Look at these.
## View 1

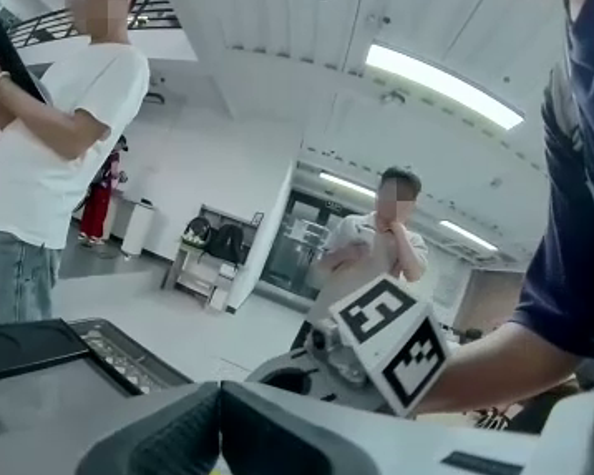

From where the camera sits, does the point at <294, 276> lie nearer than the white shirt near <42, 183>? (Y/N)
N.
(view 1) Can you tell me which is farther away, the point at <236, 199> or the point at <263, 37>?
I'd go with the point at <236, 199>.
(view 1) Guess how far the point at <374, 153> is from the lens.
Roughly 12.0 ft.
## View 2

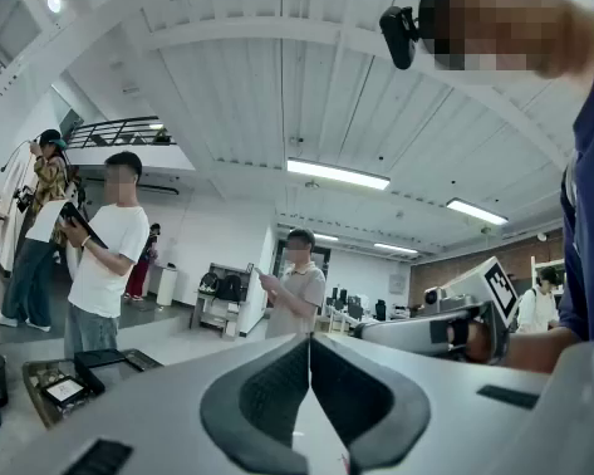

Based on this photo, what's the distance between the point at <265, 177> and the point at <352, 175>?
About 4.6 ft.
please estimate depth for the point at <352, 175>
Maybe 6.5 ft.
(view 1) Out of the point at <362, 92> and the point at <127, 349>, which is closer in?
The point at <127, 349> is the nearer one.
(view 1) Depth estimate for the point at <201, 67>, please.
Its depth is about 7.6 ft.
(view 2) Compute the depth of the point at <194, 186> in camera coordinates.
Depth: 12.5 ft.
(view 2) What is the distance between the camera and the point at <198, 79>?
The camera is 4.8 ft from the point at <198, 79>.
